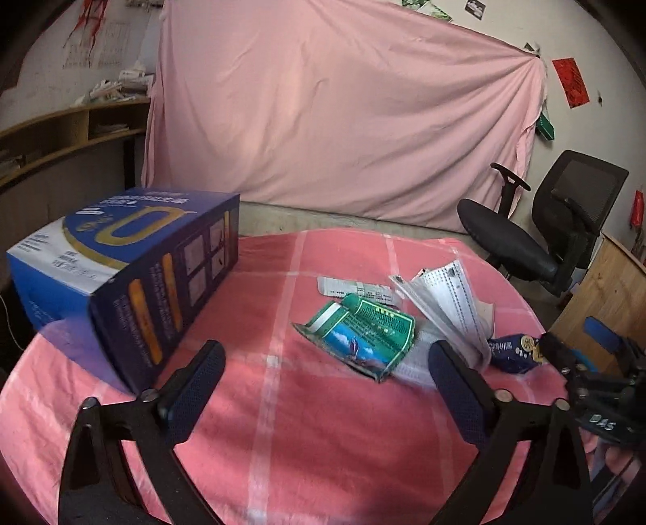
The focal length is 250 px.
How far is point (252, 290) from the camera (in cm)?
20.9
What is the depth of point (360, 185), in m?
1.06
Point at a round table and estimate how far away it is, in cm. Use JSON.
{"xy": [283, 445], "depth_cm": 10.6}
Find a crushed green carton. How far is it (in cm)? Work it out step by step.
Pixel: (364, 334)
Edge pixels: (319, 310), (405, 355)
Apparent size = √((405 − 319)² + (355 − 310)²) = 97 px
True size ≈ 6.9 cm
Distance from the camera = focal length × true size ÷ apparent size = 250 × 6.9 ÷ 97 = 17.8 cm
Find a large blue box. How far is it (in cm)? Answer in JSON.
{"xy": [121, 267], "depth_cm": 8.3}
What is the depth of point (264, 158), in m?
1.00
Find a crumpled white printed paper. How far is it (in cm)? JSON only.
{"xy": [448, 299], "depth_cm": 14.7}
